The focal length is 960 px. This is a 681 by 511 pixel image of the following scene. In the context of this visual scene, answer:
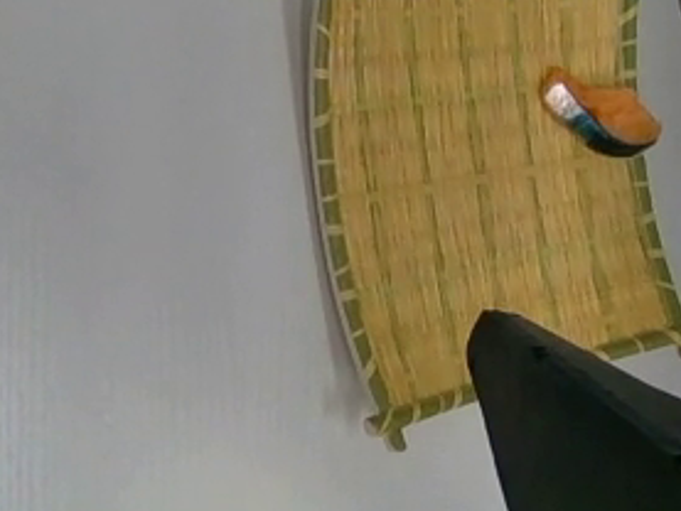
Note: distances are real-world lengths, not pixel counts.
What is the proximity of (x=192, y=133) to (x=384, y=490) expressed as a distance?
189 millimetres

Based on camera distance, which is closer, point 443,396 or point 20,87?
point 20,87

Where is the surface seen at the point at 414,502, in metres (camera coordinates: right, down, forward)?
(0.034, 0.117, 0.467)

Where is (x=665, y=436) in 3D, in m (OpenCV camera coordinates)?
(0.032, 0.018, 0.100)

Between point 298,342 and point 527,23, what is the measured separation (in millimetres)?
207

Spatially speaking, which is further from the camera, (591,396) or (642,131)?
(642,131)

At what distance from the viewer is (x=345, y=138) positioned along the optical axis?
436 mm

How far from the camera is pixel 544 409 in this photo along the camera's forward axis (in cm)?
12.6

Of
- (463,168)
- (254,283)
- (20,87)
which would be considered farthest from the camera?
(463,168)

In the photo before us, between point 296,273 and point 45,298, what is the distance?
4.54 inches

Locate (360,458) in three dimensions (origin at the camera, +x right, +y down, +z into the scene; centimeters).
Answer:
(0.8, 9.3, 45.0)

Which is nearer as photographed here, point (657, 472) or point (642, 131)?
point (657, 472)

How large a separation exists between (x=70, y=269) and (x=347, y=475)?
163 mm

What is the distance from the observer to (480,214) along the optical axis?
48.6 cm

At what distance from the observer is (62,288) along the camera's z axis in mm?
370

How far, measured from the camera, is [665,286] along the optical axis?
1.778 feet

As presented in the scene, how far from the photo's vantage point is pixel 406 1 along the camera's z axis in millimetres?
455

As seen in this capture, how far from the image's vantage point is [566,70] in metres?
0.517

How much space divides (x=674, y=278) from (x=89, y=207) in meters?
0.352

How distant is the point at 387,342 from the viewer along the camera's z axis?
44.7 centimetres

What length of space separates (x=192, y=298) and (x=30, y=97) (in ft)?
0.352

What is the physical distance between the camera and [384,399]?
1.428ft

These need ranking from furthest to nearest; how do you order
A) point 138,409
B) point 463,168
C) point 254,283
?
point 463,168 > point 254,283 > point 138,409
